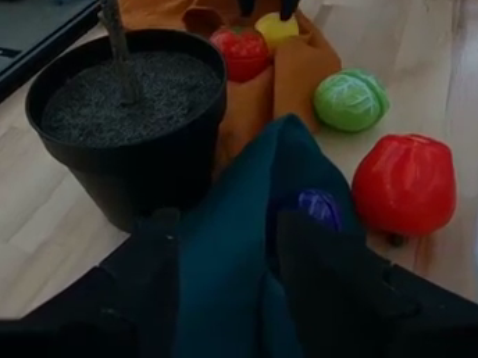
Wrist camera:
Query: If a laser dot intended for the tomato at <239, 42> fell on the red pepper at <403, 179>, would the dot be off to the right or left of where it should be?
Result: right
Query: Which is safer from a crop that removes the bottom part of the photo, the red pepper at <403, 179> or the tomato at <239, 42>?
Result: the tomato
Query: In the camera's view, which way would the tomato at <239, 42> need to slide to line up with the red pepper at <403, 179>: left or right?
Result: right
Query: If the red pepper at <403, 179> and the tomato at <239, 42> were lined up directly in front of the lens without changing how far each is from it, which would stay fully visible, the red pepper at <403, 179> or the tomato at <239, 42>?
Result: the red pepper
